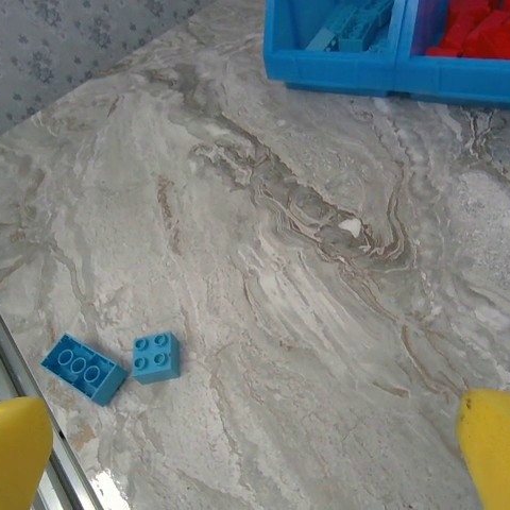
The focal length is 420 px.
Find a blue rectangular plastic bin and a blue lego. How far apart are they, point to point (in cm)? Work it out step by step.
Blue rectangular plastic bin: pixel (508, 84), depth ≈ 38.1 cm
Blue lego: pixel (79, 366), depth ≈ 33.7 cm
Gap across the image ≈ 45.4 cm
Depth gap = 38.1 - 33.7 = 4.4 cm
Straight-line distance = √(gap across the image² + depth gap²) = √(45.4² + 4.4²) = 45.6 cm
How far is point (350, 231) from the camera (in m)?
0.37
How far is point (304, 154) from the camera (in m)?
0.45
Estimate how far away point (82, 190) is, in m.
0.49
